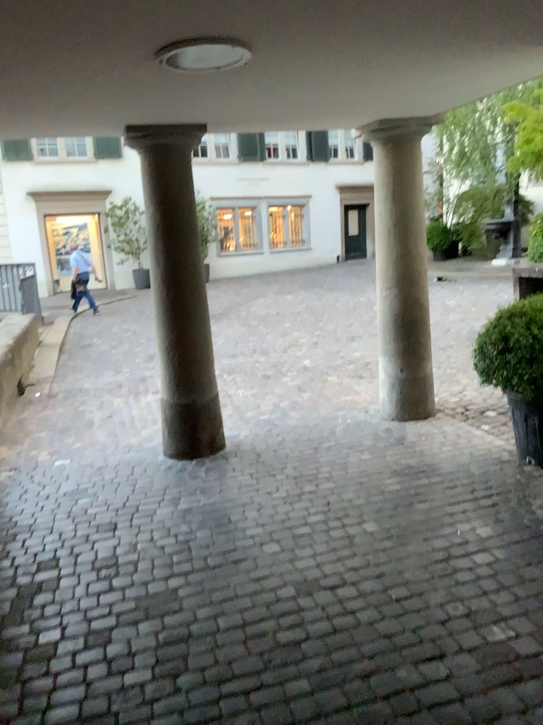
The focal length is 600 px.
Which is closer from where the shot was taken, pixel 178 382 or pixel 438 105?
pixel 438 105

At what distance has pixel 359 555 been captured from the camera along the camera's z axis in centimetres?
277

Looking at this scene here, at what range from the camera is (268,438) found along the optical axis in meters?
4.56

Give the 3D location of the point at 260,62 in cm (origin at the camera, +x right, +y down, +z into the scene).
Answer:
(-4, -115, 238)

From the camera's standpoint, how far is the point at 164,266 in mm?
3979

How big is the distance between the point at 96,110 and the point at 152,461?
2.34m

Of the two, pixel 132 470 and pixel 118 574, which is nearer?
pixel 118 574

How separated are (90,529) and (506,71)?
3.09 metres

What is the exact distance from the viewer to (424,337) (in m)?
4.58

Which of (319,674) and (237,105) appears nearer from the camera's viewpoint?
(319,674)

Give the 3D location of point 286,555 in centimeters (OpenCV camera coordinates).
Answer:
(7, 94, 283)

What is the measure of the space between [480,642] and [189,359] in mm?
2562

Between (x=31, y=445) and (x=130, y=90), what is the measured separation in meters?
3.17

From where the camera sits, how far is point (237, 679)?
2025 millimetres

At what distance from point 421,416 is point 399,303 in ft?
2.95

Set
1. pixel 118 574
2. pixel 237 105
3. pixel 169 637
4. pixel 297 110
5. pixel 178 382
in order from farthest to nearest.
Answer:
pixel 178 382 > pixel 297 110 > pixel 237 105 > pixel 118 574 > pixel 169 637

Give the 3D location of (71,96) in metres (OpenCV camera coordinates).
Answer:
(-0.89, -1.16, 2.70)

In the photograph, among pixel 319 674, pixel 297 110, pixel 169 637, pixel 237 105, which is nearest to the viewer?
pixel 319 674

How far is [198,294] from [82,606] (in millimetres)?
2163

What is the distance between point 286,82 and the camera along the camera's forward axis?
8.79 feet

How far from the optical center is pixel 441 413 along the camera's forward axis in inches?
190

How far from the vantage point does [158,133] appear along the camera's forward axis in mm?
3629

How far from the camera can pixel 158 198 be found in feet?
12.7
